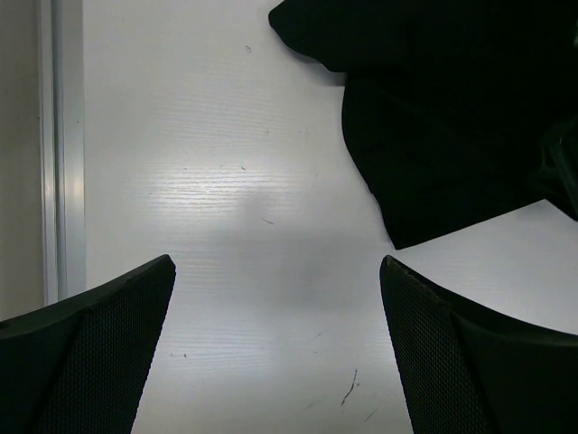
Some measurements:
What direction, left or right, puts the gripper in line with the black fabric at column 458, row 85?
right

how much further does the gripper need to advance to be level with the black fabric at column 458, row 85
25.6 centimetres

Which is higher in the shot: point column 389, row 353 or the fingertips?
the fingertips

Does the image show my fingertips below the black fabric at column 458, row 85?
yes

